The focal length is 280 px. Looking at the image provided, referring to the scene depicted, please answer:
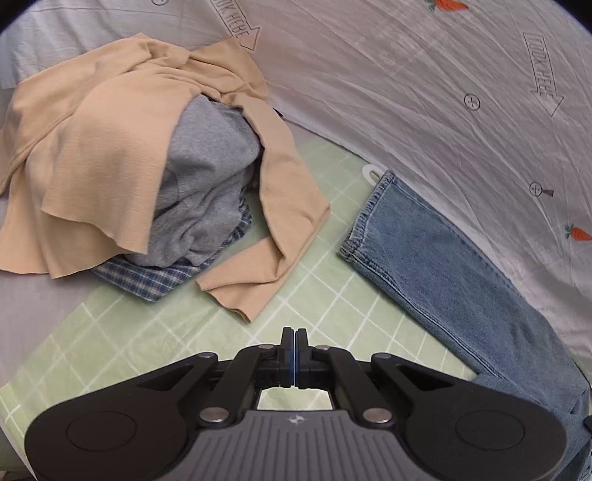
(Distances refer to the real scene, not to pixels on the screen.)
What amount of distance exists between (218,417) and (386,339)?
0.811 ft

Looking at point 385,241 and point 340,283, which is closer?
point 340,283

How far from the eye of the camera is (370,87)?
36.4 centimetres

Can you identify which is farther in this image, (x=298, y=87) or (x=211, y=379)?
(x=298, y=87)

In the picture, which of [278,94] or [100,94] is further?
[278,94]

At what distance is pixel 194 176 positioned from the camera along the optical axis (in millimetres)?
203

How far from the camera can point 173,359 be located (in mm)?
204

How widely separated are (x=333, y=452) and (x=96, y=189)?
0.706 feet

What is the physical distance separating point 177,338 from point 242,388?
168mm

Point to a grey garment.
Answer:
(207, 192)

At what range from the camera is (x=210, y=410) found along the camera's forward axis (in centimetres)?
6.1

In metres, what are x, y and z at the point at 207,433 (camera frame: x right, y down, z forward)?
(-0.020, 0.037, 0.052)

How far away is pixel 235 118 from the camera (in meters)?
0.286

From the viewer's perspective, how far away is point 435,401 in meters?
0.061

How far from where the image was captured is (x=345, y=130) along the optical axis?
16.60 inches

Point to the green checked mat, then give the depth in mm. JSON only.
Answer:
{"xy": [155, 333], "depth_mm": 209}

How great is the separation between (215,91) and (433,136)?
34.3 centimetres

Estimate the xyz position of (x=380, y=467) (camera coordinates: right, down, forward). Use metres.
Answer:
(0.017, 0.039, 0.042)

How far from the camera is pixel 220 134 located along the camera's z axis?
0.216 meters

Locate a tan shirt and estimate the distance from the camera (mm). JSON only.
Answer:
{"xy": [92, 155], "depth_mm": 149}
